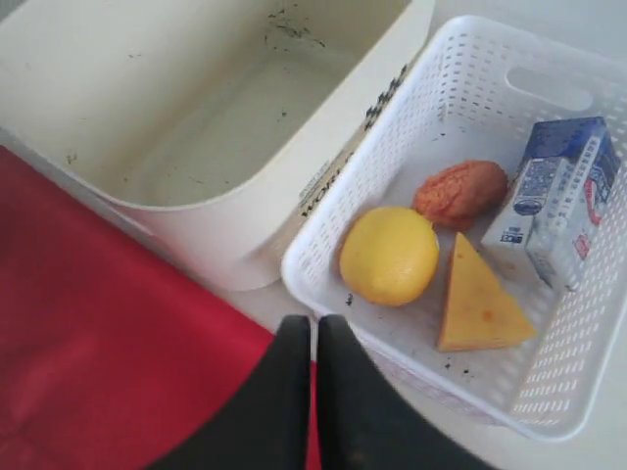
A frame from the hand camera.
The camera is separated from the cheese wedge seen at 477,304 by 11.0 in.
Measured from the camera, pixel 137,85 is 13.7 in away.
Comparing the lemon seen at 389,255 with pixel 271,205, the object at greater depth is the lemon seen at 389,255.
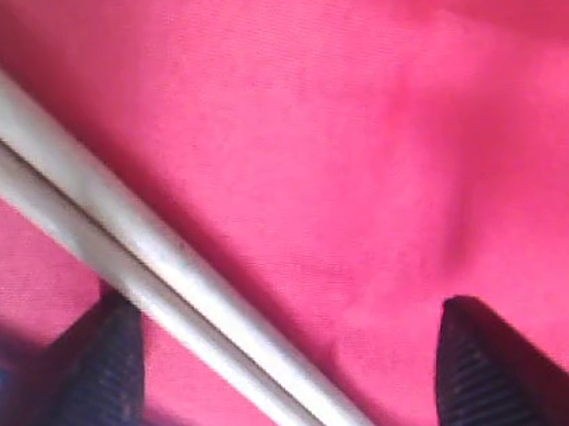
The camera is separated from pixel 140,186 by 4.2 in.
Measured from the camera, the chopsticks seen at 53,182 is 4.0 in away.
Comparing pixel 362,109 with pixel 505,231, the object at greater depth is pixel 505,231.
